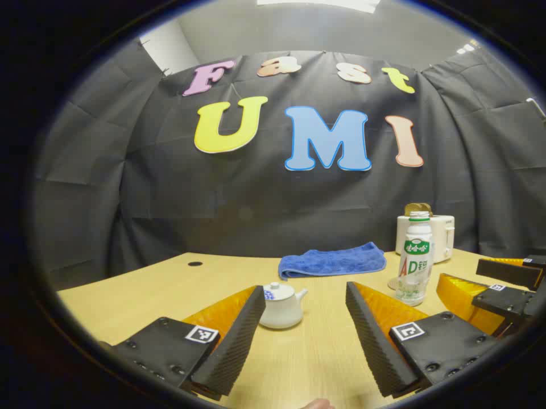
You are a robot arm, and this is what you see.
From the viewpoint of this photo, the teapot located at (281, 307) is 23.1 cm away.
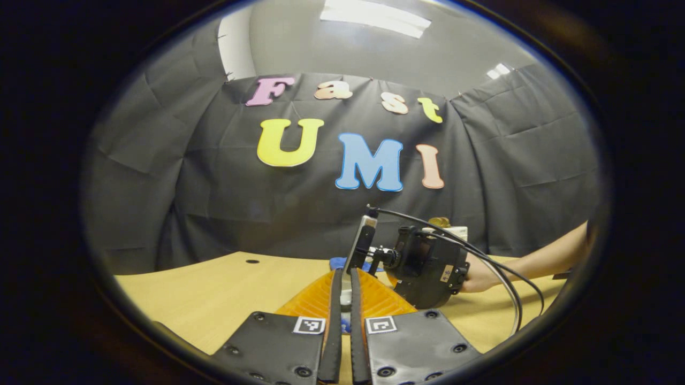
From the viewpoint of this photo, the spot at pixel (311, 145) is 81.0 cm away.
